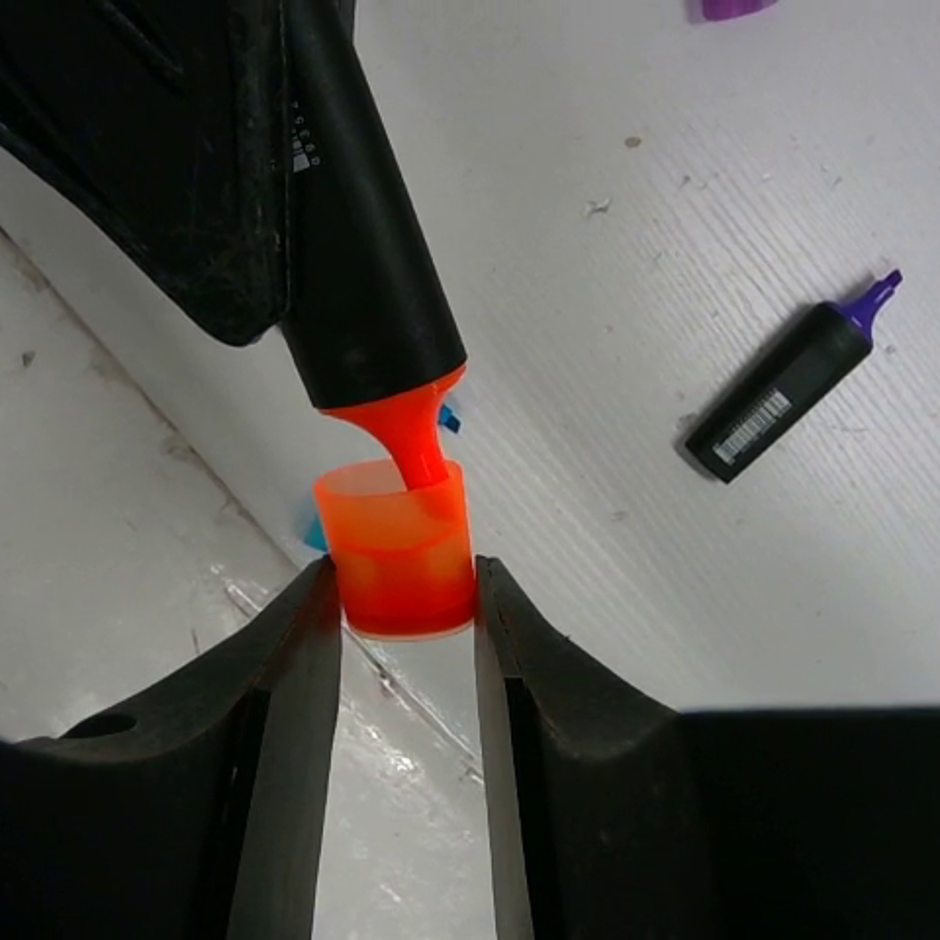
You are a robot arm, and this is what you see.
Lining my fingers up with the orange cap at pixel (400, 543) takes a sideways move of 1mm left.
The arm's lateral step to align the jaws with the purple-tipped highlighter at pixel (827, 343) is 151mm right.
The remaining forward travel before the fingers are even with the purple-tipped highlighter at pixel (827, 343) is 139mm.
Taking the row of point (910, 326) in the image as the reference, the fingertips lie below it.
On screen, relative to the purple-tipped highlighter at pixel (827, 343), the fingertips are lower.
